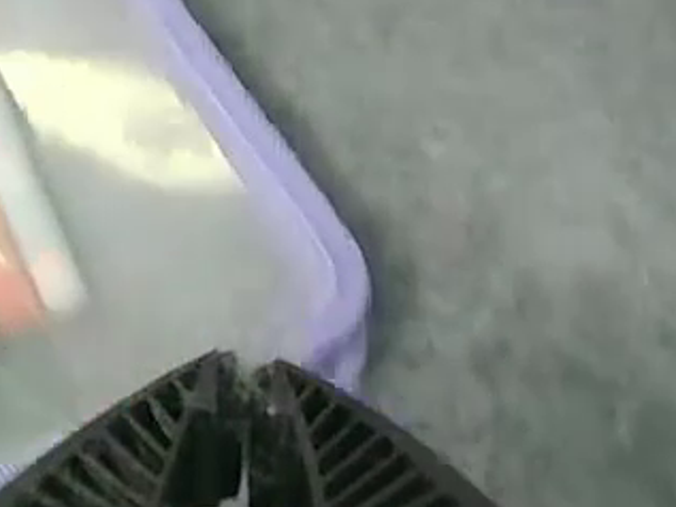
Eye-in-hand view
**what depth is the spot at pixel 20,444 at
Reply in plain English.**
23.7cm or so.

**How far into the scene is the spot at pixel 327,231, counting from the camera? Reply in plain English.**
The camera is 25.3cm from the spot at pixel 327,231.

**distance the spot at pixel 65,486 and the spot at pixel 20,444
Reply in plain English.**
The distance is about 14.6cm.

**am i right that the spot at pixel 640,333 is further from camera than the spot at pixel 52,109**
No.

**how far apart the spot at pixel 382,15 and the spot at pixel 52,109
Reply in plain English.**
Straight line: 10.2cm.

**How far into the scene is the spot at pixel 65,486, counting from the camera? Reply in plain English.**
That's 10.1cm.

